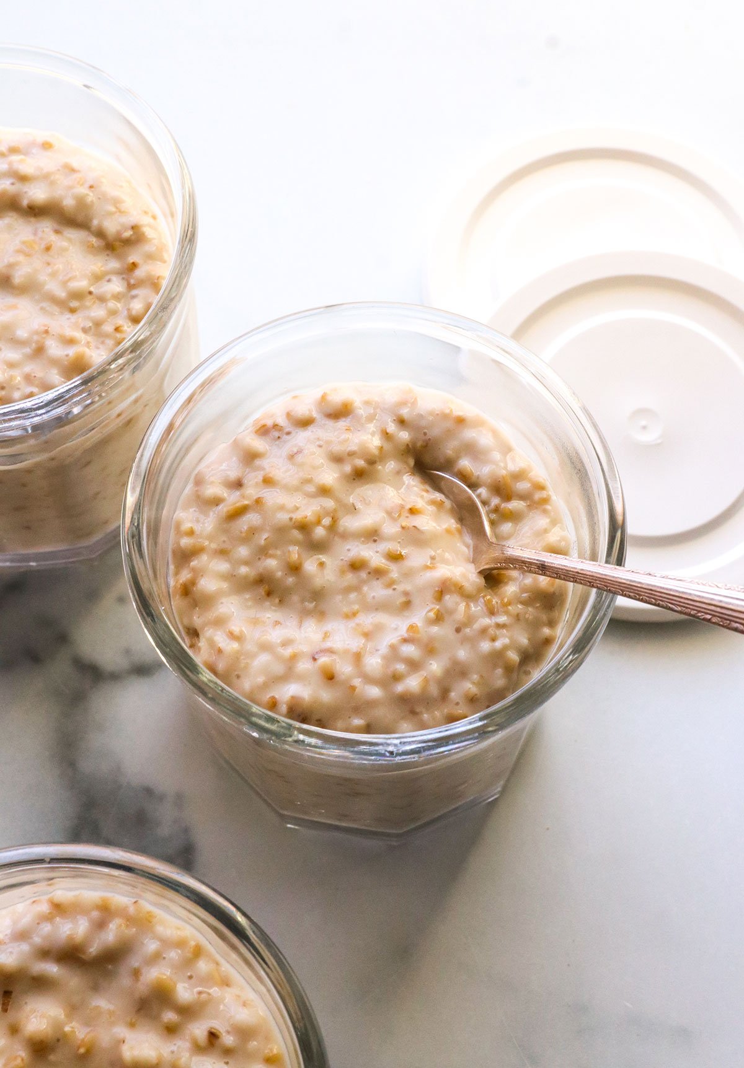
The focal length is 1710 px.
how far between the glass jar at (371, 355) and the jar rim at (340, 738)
0.088m

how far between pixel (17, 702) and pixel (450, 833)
0.092m

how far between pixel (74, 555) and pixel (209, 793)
0.059m

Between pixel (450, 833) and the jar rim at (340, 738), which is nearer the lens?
the jar rim at (340, 738)

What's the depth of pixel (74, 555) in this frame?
0.361m

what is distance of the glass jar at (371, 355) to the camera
0.338m

